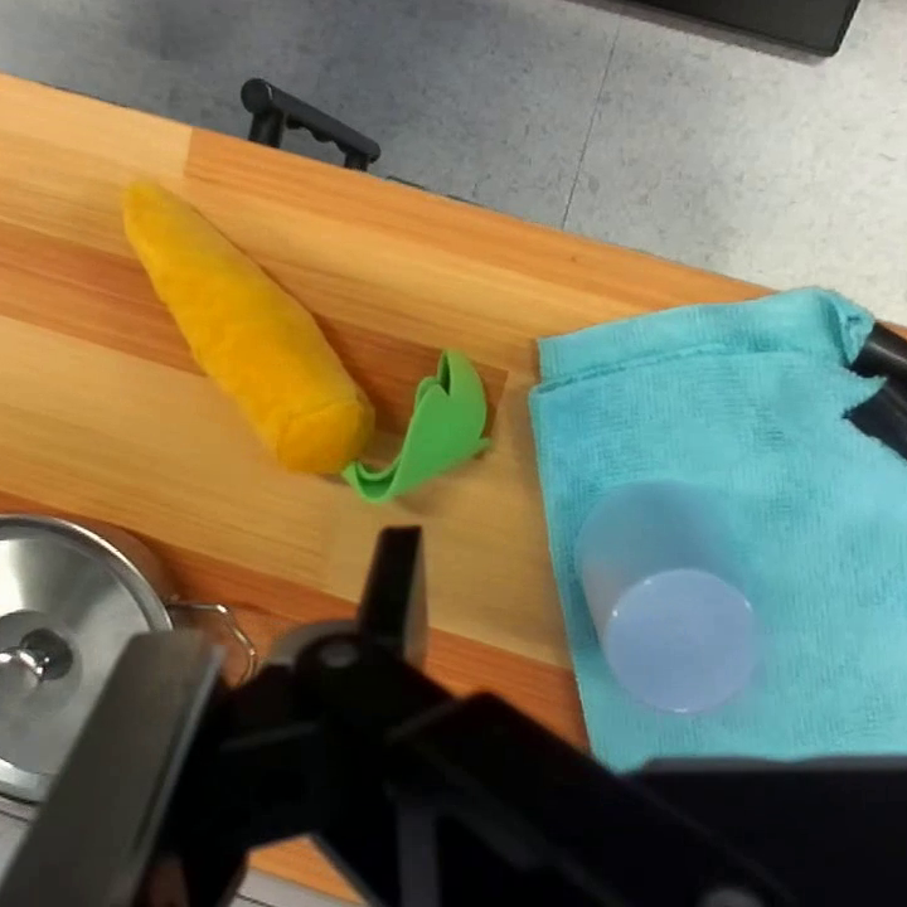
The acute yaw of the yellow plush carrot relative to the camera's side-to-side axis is 46°.
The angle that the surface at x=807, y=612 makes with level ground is 2°.
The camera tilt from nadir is 15°.
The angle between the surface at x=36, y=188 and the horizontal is 0°.
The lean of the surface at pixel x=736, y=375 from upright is 67°.
